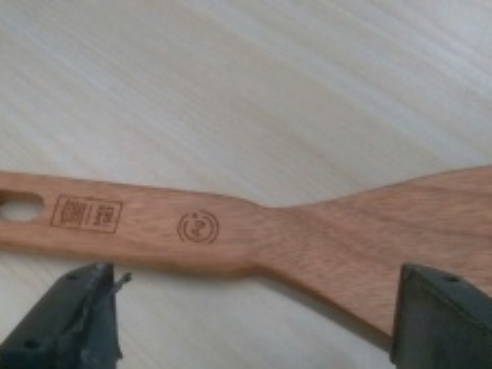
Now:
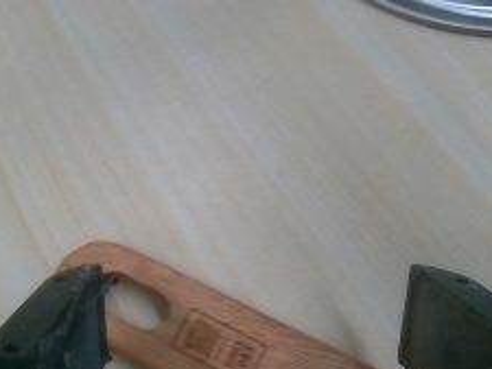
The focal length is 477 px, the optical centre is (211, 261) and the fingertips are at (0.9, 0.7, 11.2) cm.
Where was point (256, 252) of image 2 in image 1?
[107, 149]
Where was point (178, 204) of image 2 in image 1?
[36, 134]
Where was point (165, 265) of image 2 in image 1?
[31, 173]
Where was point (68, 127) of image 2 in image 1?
out of view
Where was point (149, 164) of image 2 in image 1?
[8, 114]
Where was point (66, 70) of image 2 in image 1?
out of view
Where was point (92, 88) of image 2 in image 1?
out of view
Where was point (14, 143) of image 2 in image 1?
out of view
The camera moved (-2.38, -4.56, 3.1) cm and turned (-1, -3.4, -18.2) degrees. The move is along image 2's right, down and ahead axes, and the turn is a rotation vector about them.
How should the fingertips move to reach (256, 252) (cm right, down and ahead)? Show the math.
Match in image 1: (107, 149)
Lens distortion: small
Corrected for the turn = (107, 149) rotated by (1, 3.4, 18.2) degrees = (177, 119)
Shift in y = 119 − 252 = -133 px
Pixels from centre = 119 − 261 = -142 px
Depth = (focal length × move down − pixels from centre × move ahead) / shift = (477 × (-4.56) − (-142) × 3.1) / (-133) = (-2175.12 − (-440.2)) / (-133) = -1734.92 / (-133) = 13.0 cm
Right of the camera = (x − centre x) × depth / focal length = (256 − 211) × 13.0 / 477 = 1.2 cm
Down from the camera = (y − centre y) × depth / focal length = (252 − 261) × 13.0 / 477 = -0.2 cm
From the fingertips = (right, down, depth) − fingertips = (1.2, -0.2, 13.0) − (0.9, 0.7, 11.2) = (0.3, -0.9, 1.8) cm
Between the fingers? no
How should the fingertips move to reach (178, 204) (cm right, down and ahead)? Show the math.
Match in image 1: (36, 134)
Lens distortion: small
Corrected for the turn = (36, 134) rotated by (1, 3.4, 18.2) degrees = (115, 84)
Shift in y = 84 − 204 = -120 px
Pixels from centre = 84 − 261 = -177 px
Depth = (focal length × move down − pixels from centre × move ahead) / shift = (477 × (-4.56) − (-177) × 3.1) / (-120) = (-2175.12 − (-548.7)) / (-120) = -1626.42 / (-120) = 13.6 cm
Right of the camera = (x − centre x) × depth / focal length = (178 − 211) × 13.6 / 477 = -0.9 cm
Down from the camera = (y − centre y) × depth / focal length = (204 − 261) × 13.6 / 477 = -1.6 cm
From the fingertips = (right, down, depth) − fingertips = (-0.9, -1.6, 13.6) − (0.9, 0.7, 11.2) = (-1.8, -2.3, 2.4) cm
Between the fingers? no
